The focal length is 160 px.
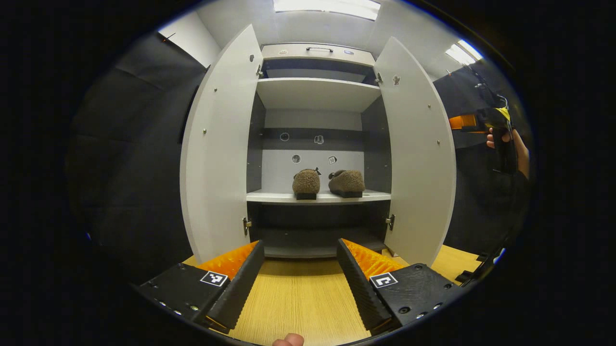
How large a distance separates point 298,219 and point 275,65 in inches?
32.78

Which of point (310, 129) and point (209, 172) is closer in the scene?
point (209, 172)

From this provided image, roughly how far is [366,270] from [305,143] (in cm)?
68.7

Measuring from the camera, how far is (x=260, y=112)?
0.60 metres

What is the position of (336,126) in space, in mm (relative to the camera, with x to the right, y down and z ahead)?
(145, -274, 717)

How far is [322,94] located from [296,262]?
2.646 feet

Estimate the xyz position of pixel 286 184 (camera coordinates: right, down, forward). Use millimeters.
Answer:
(-98, 55, 741)

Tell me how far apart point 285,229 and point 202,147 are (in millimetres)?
609

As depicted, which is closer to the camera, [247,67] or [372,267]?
[372,267]

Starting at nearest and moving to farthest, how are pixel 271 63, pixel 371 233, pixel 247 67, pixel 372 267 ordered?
pixel 372 267 < pixel 247 67 < pixel 271 63 < pixel 371 233

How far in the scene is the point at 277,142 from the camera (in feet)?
2.36

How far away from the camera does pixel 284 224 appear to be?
732 mm

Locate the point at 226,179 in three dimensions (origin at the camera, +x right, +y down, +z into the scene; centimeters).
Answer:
(-17.7, 1.3, 30.6)

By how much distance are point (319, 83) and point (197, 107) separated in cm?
43.2

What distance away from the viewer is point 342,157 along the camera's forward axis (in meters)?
0.73

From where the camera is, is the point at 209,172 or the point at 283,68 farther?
the point at 283,68

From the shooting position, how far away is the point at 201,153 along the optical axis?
0.20 metres

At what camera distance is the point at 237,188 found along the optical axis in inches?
14.75

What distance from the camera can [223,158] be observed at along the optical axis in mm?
283

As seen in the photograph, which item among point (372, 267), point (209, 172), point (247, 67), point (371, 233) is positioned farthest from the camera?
point (371, 233)

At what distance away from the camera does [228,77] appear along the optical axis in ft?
0.76

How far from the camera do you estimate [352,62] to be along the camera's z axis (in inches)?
17.89

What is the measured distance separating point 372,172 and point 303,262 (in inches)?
21.31
